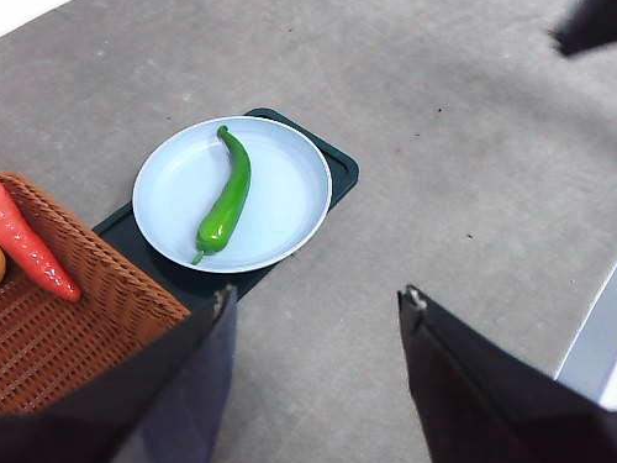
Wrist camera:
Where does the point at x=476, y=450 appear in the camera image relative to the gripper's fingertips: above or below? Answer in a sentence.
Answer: The point at x=476, y=450 appears below the gripper's fingertips in the camera image.
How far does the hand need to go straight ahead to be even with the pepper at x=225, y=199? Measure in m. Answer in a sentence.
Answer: The pepper at x=225, y=199 lies ahead of the gripper tips, along the gripper axis, by 0.416 meters.
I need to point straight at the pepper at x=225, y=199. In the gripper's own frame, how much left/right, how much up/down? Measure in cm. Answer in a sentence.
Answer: The sideways and vertical offset from the gripper's axis to the pepper at x=225, y=199 is 9.7 centimeters left and 13.4 centimeters down.
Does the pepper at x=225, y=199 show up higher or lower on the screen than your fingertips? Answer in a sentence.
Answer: In the photo, the pepper at x=225, y=199 appears higher than the fingertips.
